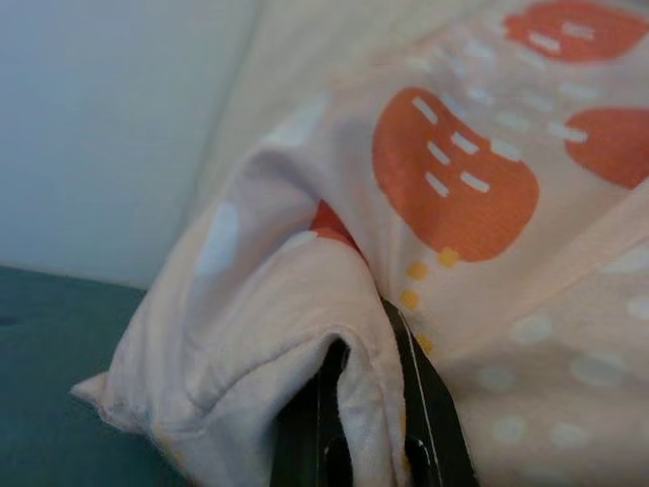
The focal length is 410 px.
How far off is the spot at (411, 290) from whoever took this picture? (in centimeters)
Approximately 11 cm
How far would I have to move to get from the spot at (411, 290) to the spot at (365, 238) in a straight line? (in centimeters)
Approximately 2 cm
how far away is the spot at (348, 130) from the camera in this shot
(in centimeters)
Approximately 12 cm
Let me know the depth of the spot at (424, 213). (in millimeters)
Approximately 117 mm
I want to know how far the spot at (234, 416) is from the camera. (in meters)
Approximately 0.07 m
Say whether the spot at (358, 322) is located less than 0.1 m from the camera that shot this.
Yes
